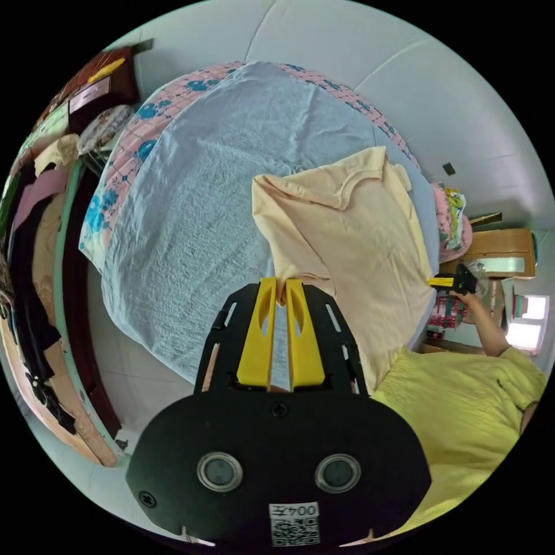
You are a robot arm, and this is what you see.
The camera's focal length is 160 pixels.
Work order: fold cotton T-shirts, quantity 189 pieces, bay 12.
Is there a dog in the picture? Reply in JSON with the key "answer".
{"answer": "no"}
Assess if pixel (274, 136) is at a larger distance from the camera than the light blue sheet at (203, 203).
yes
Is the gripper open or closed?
The gripper's yellow jaws are nearly closed, with their tips together.
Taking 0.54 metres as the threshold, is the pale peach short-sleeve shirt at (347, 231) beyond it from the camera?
no
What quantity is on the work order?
189 pieces
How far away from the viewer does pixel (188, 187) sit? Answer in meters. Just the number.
0.291
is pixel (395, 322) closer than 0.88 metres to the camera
yes
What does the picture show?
A fisheye view of a black gripper with yellow jaws over a pale peach garment on a light blue cloth, with a person in a yellow top at the right.
